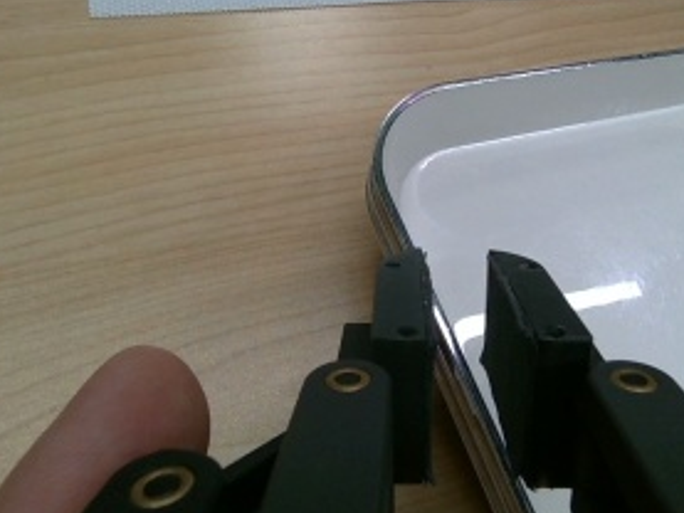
Judging by eye, point [418, 346] is 7.2 cm from the camera.
The z-distance from the camera to the shallow white enamel tray seen at [680, 252] is 14.5 cm.
The image puts point [290, 173] at a depth of 15.8 cm.
Measured from the camera, point [388, 398] is 6.5 cm away.
